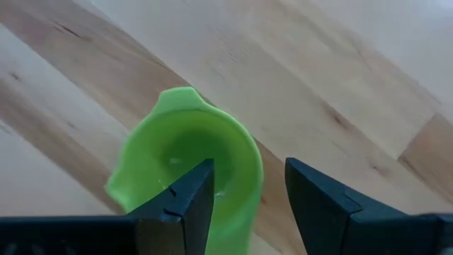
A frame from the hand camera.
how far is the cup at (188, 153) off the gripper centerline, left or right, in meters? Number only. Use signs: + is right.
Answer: -0.034
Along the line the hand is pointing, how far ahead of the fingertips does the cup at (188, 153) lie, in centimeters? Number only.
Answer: 2.1
